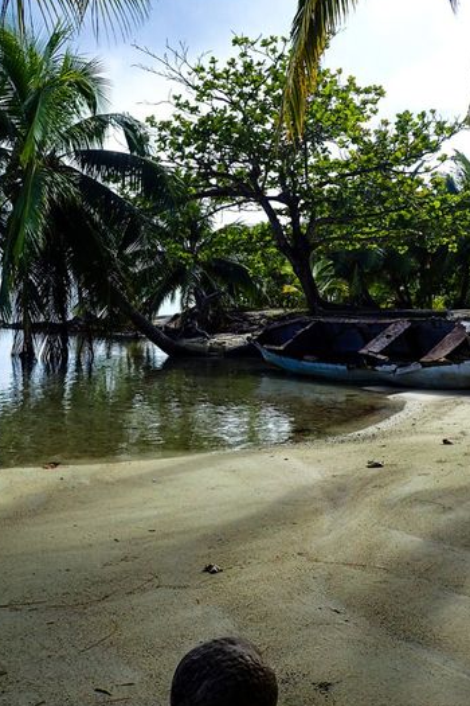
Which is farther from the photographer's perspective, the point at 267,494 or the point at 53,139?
the point at 53,139

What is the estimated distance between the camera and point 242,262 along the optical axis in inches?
1141

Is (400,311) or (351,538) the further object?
(400,311)

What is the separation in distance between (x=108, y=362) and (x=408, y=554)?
2016 centimetres

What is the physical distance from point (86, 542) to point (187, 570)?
2.63 ft

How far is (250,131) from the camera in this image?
19081mm

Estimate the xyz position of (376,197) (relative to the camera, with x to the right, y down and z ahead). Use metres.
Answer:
(4.61, -5.07, 19.29)

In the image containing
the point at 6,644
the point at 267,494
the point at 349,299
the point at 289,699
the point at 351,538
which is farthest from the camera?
the point at 349,299

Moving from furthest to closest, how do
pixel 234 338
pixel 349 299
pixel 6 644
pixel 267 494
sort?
pixel 349 299
pixel 234 338
pixel 267 494
pixel 6 644

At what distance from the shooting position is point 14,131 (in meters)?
16.1

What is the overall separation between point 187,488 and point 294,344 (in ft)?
40.6

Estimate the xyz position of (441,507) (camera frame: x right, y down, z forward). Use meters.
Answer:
(1.32, 0.98, 3.95)

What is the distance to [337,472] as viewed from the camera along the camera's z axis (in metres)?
5.25

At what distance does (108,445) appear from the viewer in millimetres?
7915

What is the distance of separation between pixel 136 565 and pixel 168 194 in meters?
14.6

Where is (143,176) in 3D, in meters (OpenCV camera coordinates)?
(-2.58, -4.94, 16.60)

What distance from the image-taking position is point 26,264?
48.0ft

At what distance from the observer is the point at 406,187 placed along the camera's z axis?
1882cm

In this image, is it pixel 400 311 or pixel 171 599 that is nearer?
pixel 171 599

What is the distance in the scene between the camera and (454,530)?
3.51 m

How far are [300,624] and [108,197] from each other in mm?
15735

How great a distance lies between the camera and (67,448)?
25.6ft

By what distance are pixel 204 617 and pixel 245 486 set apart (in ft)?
7.66
